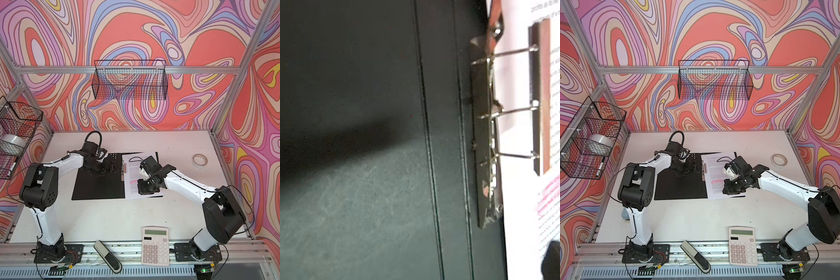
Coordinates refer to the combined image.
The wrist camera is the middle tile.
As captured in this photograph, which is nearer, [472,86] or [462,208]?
[472,86]

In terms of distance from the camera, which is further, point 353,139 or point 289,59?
point 353,139

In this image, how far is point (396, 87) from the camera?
0.361ft

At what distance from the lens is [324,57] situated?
9.1 centimetres

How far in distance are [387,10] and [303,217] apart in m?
0.08

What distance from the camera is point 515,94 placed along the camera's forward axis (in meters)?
0.15

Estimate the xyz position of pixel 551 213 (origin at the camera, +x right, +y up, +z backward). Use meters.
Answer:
(0.092, -0.047, -0.209)

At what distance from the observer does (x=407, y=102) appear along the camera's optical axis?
11.5 centimetres

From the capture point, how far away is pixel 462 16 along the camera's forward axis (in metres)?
0.12

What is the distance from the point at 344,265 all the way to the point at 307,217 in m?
0.03

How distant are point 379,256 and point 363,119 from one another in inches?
2.39

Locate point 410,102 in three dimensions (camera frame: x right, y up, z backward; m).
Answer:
(-0.004, 0.015, -0.116)

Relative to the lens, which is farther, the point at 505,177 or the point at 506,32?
the point at 505,177

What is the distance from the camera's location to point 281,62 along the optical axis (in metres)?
0.08

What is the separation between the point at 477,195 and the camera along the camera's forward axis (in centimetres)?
15.8

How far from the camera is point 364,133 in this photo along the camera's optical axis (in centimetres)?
10.8

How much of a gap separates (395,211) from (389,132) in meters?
0.04
